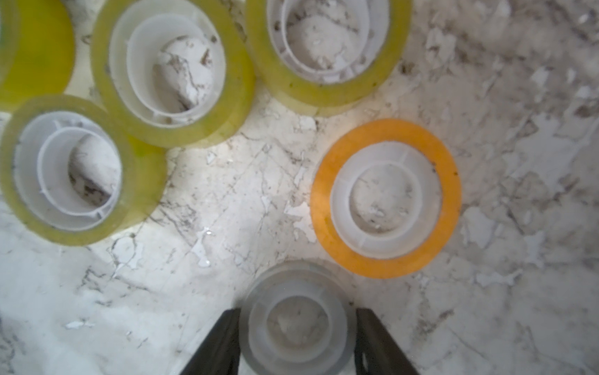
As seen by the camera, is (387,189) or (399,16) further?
(387,189)

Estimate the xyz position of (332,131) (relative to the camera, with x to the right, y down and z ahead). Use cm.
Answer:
(1.3, -2.0, 9.0)

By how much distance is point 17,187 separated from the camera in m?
0.07

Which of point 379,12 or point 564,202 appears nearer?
point 379,12

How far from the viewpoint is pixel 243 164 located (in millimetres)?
90

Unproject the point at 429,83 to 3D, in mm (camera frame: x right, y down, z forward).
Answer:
(47, -36, 89)

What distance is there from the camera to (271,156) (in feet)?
0.30

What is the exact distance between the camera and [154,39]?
0.253ft

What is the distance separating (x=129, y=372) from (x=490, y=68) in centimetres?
18.5

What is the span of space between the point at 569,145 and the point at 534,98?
0.02 m

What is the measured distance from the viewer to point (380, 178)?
0.302 ft

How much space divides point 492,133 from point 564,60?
0.03m

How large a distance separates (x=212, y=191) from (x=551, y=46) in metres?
0.13

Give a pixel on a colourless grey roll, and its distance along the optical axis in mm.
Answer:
[296,332], 97 mm

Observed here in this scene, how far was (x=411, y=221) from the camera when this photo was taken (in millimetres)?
90

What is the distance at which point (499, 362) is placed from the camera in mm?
102

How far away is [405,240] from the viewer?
89 millimetres
